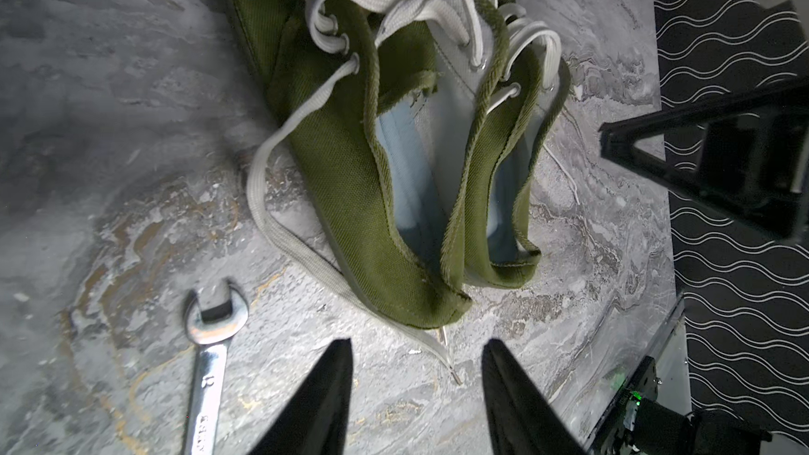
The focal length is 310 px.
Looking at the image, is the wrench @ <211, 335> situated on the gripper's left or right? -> left
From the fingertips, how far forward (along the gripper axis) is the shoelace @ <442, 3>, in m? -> approx. 0.088 metres
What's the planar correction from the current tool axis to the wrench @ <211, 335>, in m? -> left 0.100 metres / down 0.041 metres
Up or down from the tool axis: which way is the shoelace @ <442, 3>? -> up
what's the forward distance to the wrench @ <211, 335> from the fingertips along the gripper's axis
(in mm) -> approx. 41 millimetres
